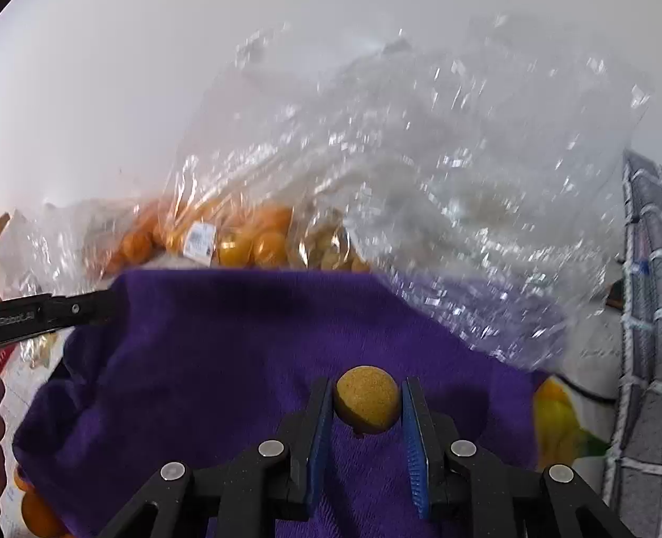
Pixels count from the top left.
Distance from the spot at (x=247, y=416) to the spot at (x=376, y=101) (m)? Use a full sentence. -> Between the spot at (x=376, y=101) and the spot at (x=247, y=416), the distance is 0.23 meters.
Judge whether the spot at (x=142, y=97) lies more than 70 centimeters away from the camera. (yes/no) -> no
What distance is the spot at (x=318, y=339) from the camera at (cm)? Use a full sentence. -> The camera sees the spot at (x=318, y=339) at a depth of 21 centimeters.
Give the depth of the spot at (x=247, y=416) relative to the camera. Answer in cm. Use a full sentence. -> From the lens, the spot at (x=247, y=416) is about 17 centimeters away.
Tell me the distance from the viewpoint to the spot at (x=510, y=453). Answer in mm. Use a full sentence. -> The spot at (x=510, y=453) lies at roughly 102 millimeters from the camera.
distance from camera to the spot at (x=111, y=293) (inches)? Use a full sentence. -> In this image, the depth of the spot at (x=111, y=293) is roughly 7 inches.
